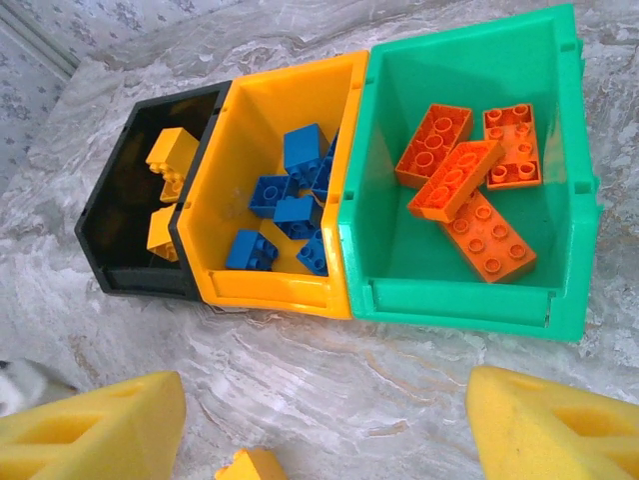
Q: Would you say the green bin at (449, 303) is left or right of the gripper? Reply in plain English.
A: The green bin at (449, 303) is positioned to the gripper's right.
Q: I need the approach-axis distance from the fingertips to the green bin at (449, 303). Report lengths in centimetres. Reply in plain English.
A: In the gripper's forward direction, the gap from the tips to the green bin at (449, 303) measures 10.7 cm.
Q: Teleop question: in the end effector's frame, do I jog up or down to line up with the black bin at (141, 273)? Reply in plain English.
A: In the gripper frame, pointing straight at the black bin at (141, 273) requires the gripper to move down.
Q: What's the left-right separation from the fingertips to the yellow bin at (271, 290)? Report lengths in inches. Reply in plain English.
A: With respect to the gripper tips, the lateral displacement of the yellow bin at (271, 290) is 1.3 in to the left.
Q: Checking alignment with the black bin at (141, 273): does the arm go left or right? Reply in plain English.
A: In this image, the black bin at (141, 273) sits on the gripper's left.
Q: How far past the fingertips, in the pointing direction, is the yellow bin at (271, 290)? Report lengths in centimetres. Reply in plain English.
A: To be level with the yellow bin at (271, 290), the gripper must still advance 15.5 cm.
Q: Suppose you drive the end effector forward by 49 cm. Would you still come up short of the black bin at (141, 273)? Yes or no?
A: No
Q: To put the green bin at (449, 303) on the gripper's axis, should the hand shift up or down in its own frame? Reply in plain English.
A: In the tool frame, pointing straight at the green bin at (449, 303) requires the gripper to move down.
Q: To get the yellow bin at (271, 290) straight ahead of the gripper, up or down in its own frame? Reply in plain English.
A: In the gripper's frame, pointing straight at the yellow bin at (271, 290) requires the gripper to move down.
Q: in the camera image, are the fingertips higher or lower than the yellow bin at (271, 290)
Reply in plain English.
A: In the camera image, the fingertips appear lower than the yellow bin at (271, 290).
